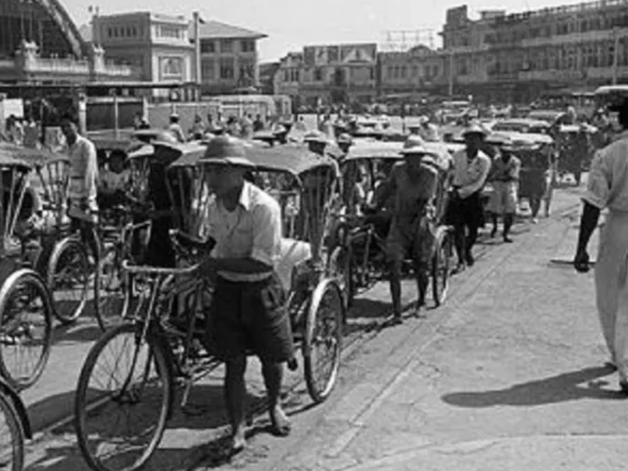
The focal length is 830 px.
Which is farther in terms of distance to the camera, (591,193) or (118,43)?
(118,43)

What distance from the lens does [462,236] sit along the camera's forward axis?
1102 centimetres

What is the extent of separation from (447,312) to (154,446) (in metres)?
4.57

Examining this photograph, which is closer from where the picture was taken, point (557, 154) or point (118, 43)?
point (557, 154)

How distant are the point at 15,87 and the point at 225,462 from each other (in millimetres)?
41959

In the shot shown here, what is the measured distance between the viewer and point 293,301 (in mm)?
6021

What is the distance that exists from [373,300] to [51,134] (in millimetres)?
19948

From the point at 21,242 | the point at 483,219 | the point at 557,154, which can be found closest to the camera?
the point at 21,242

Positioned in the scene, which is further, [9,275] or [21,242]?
[21,242]

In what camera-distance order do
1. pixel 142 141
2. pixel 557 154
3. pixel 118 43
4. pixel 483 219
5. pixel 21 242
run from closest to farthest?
1. pixel 21 242
2. pixel 142 141
3. pixel 483 219
4. pixel 557 154
5. pixel 118 43

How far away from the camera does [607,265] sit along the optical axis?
246 inches

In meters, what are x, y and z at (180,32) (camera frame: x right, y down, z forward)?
(-12.70, -19.28, 77.55)

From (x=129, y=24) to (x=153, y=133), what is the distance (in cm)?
6873

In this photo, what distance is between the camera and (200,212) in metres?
6.87

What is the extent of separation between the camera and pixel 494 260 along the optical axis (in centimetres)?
1183

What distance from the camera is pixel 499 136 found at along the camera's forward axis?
47.6 feet

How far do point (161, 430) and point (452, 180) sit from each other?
6689mm

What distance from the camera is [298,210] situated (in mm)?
6986

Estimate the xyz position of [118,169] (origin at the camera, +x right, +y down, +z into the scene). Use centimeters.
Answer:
(-234, -79, 980)

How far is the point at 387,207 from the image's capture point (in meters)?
8.43

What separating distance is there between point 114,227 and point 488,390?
4.85m

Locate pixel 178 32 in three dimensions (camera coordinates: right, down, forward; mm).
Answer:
(-12835, -19216, 77289)

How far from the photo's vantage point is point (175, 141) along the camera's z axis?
29.6 ft
